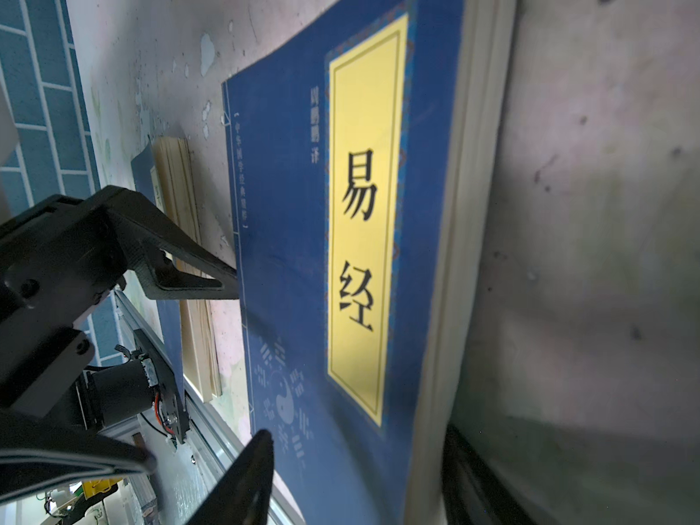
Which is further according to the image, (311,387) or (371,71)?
(311,387)

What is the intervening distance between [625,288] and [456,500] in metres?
0.05

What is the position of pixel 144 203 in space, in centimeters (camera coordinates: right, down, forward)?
(-10.1, -2.7, 14.7)

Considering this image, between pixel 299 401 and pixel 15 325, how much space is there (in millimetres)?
113

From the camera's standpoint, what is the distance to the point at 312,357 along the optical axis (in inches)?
3.87

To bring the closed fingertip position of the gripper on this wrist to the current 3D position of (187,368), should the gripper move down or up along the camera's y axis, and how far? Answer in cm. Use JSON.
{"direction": "down", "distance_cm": 2.7}

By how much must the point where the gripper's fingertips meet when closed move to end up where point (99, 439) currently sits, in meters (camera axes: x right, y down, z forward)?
(-0.089, 0.005, 0.011)

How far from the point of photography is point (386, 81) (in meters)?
0.07

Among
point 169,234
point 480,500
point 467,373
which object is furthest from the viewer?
point 169,234

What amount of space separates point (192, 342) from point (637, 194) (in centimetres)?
25.0

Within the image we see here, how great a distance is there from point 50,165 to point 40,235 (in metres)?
0.56

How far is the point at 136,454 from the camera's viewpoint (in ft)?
0.35

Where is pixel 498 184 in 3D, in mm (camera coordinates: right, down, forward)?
(37, -18, 73)

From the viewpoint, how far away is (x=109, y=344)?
60.4cm

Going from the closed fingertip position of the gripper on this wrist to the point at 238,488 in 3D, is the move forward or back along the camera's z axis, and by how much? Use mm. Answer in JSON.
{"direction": "back", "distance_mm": 27}

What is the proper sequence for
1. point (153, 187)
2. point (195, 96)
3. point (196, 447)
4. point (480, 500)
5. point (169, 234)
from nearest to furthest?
point (480, 500)
point (169, 234)
point (195, 96)
point (153, 187)
point (196, 447)

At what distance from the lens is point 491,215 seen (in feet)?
0.25

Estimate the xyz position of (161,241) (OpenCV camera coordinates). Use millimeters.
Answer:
(-91, -9, 144)

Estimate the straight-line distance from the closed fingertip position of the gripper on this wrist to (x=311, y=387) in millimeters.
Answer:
20

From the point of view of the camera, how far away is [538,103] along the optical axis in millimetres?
65

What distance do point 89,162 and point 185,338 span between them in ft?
1.69

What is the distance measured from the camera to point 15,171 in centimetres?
48.5

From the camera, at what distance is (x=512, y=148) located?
0.07 meters

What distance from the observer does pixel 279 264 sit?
0.11 m

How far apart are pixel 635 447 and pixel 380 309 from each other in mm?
60

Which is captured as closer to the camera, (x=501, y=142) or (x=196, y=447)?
(x=501, y=142)

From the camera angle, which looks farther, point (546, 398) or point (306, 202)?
point (306, 202)
